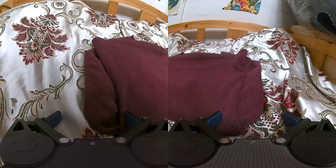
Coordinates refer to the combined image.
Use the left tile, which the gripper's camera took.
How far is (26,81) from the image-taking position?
0.514ft

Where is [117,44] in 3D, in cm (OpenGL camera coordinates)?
(9.0, 11.0, -23.8)

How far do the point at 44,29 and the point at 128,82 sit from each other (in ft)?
0.813

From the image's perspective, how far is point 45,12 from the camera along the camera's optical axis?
9.27 inches

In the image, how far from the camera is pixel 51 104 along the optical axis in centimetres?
15.9

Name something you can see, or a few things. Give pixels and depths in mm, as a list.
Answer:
- maroon garment [136, 80]: 179 mm

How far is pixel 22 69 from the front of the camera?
0.523 ft

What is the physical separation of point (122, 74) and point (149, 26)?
0.422 metres

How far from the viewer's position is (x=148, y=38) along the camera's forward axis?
28.8cm

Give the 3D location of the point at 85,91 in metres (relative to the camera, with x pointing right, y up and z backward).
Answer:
(0.003, -0.012, -0.167)

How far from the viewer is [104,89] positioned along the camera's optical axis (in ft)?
0.537

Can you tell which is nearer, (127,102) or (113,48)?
(127,102)

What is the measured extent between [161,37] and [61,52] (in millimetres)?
426

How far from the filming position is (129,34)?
291 mm

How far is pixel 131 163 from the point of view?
33 mm

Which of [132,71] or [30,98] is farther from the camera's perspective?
[132,71]

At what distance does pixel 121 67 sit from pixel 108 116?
10.8cm

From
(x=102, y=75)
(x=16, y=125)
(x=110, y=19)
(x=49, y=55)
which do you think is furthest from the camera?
(x=110, y=19)
